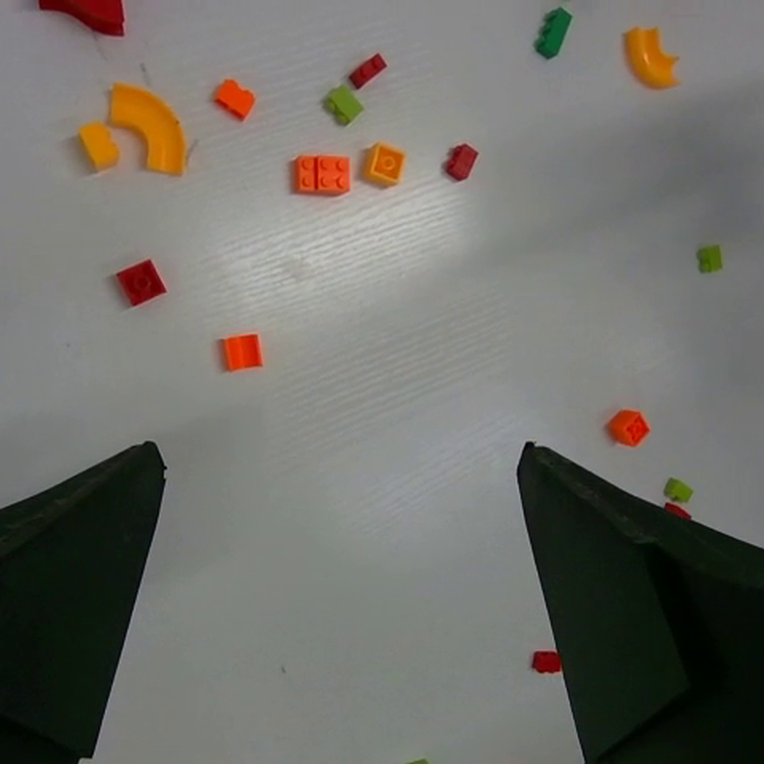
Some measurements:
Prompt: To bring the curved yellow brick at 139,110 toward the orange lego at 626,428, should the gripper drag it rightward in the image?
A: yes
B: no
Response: A

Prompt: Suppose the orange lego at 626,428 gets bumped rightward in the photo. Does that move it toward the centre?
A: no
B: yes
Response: A

